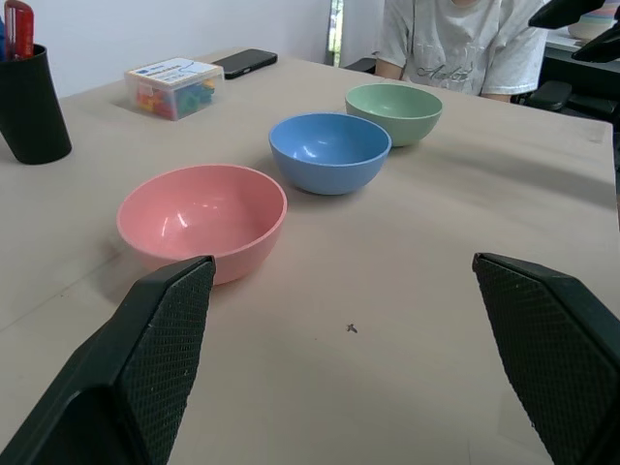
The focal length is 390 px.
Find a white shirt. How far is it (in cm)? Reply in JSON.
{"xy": [465, 44], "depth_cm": 102.2}
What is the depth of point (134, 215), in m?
0.316
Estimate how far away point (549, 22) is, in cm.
37.9
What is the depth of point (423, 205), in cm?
41.5
